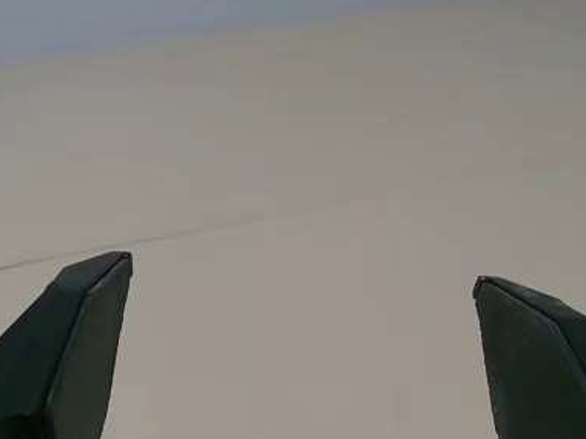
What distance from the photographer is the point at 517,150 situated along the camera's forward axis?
0.51m

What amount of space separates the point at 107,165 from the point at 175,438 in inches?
14.12

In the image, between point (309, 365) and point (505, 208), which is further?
point (505, 208)

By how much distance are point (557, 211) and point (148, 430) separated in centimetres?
30.9

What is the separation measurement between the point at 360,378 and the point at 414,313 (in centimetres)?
6.0

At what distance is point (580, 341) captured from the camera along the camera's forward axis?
0.295ft

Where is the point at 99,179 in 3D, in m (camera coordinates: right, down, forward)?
(-0.183, -0.038, 0.567)

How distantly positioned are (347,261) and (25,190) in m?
0.34

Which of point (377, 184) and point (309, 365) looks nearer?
point (309, 365)

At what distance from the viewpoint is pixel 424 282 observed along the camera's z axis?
38.0 centimetres

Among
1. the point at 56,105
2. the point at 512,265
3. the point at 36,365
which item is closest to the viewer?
the point at 36,365

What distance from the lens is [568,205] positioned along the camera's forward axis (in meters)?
0.43

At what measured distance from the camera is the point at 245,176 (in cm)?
53.4

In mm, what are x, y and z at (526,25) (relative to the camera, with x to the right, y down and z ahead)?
(292, -243, 792)

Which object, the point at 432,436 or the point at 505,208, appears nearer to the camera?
the point at 432,436

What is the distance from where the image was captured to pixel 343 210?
0.47 m

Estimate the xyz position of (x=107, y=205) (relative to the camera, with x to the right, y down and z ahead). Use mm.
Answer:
(-161, -12, 519)

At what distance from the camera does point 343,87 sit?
68.9 cm

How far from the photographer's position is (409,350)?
332 mm

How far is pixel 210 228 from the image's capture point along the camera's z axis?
0.47 metres

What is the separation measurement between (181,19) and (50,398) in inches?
36.19

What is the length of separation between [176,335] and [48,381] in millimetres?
293

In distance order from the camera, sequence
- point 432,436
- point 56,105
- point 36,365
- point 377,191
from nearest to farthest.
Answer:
1. point 36,365
2. point 432,436
3. point 377,191
4. point 56,105
